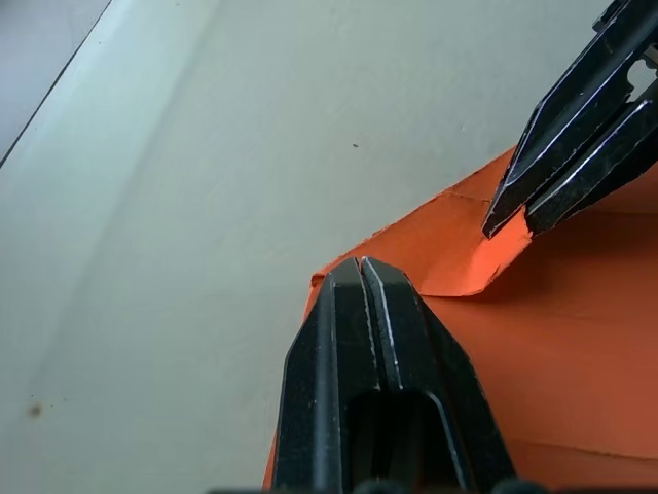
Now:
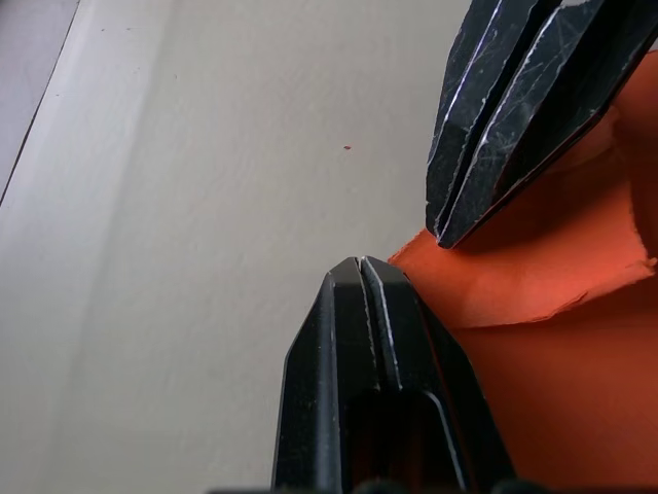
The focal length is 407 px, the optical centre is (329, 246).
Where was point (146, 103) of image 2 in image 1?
[190, 76]
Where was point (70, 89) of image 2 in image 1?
[119, 46]
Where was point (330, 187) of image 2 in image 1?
[336, 178]
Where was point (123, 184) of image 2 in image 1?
[159, 137]
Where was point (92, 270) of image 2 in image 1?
[119, 199]
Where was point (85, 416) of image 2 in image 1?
[96, 314]
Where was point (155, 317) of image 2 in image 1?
[172, 247]
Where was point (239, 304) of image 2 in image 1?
[247, 249]
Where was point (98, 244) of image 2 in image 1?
[128, 180]
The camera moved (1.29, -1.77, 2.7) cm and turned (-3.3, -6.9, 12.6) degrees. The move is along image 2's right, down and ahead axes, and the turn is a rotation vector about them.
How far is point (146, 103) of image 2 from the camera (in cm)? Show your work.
Same point in image 1: (190, 76)
Lens distortion: small
With the camera's turn undone = (190, 76) rotated by (3.3, 6.9, -12.6) degrees = (205, 84)
Parallax in x = 205 - 146 = 59 px
Pixels from centre = 205 - 329 = -124 px
Depth = (focal length × move right - pixels from centre × move ahead) / parallax = (407 × 1.29 - (-124) × 2.7) / 59 = (525.03 - (-334.8)) / 59 = 859.83 / 59 = 14.6 cm
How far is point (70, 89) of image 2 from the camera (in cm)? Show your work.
Same point in image 1: (119, 46)
Lens distortion: small
With the camera's turn undone = (119, 46) rotated by (3.3, 6.9, -12.6) degrees = (134, 73)
Parallax in x = 134 - 70 = 64 px
Pixels from centre = 134 - 329 = -195 px
Depth = (focal length × move right - pixels from centre × move ahead) / parallax = (407 × 1.29 - (-195) × 2.7) / 64 = (525.03 - (-526.5)) / 64 = 1051.53 / 64 = 16.4 cm
